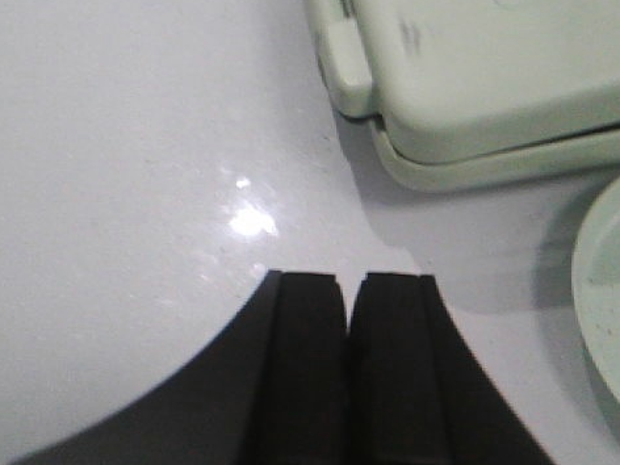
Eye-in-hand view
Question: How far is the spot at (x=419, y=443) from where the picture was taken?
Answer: That's 7.5 cm.

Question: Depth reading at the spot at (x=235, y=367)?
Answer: Around 8.6 cm.

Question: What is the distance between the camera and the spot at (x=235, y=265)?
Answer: About 37.4 cm.

